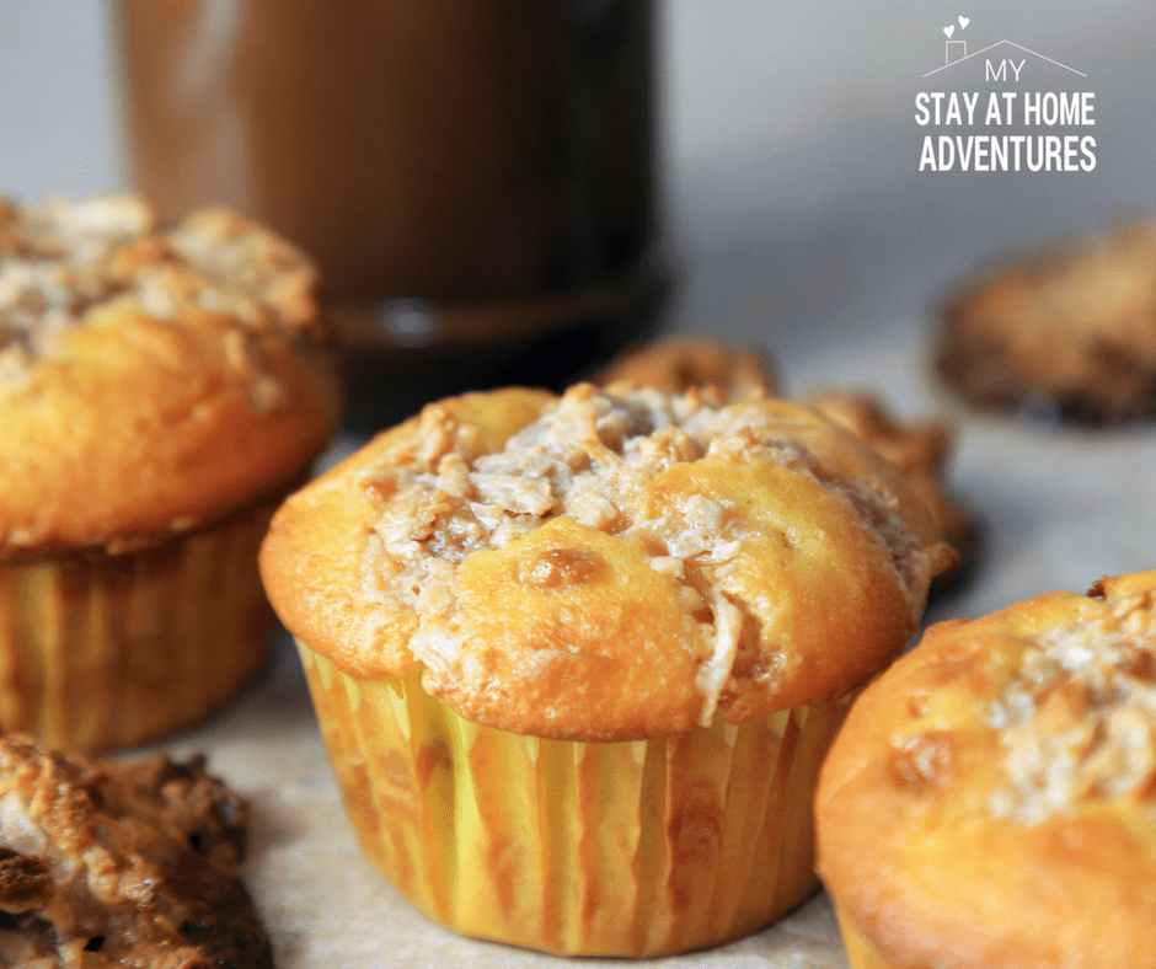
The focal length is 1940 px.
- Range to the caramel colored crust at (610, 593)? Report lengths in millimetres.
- Roughly 198 mm from the viewpoint.
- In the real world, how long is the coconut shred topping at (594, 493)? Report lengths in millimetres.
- close to 56 mm
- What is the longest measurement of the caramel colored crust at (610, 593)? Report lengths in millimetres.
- It's 71 mm long.
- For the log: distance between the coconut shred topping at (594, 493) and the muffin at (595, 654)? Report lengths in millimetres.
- Roughly 23 mm.
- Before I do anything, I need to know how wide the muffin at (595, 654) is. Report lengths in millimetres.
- Probably around 69 mm.
